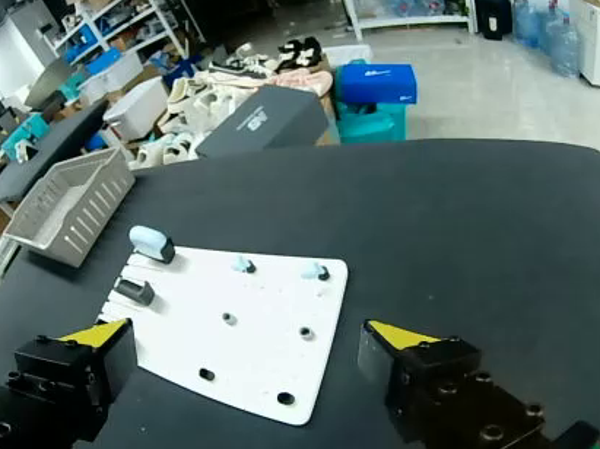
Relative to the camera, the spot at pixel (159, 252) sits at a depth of 33.0 cm.
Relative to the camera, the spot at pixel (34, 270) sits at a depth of 47.1 cm.
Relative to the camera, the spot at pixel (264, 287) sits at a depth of 30.3 cm.
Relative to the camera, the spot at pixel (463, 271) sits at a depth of 25.9 cm.
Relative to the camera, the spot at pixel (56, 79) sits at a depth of 267.5 cm.
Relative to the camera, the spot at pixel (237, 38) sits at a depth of 362.2 cm.
